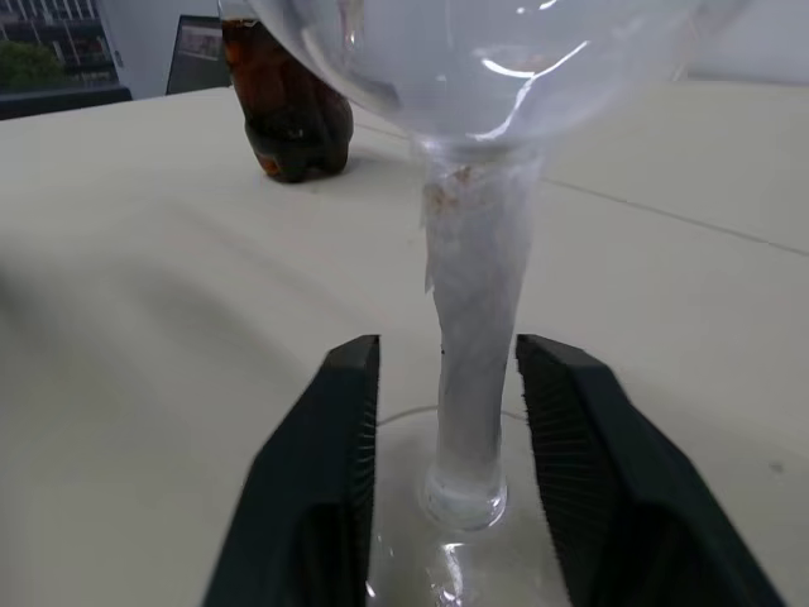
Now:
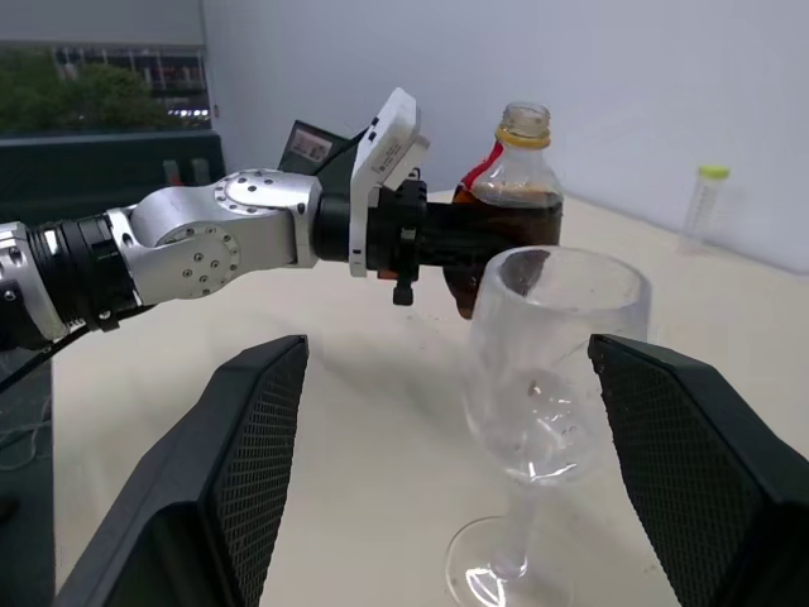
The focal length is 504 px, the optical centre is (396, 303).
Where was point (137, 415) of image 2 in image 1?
out of view
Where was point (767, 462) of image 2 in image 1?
on the gripper
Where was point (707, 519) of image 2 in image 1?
on the gripper
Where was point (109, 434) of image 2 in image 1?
out of view
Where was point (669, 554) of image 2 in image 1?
on the gripper
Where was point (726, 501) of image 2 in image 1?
on the gripper
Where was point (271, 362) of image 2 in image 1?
on the gripper
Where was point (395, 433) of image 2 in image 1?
[255, 312]
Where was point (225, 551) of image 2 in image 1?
on the gripper
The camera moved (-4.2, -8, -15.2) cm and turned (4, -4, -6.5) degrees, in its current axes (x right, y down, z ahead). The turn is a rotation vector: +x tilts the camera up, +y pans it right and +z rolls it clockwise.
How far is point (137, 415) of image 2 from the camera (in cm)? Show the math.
Same point in image 1: out of view, so can't triangulate
Depth ≈ 35.6 cm
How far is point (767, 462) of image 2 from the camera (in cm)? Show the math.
Same point in image 1: it moves with the camera, so can't triangulate
Depth ≈ 6.1 cm
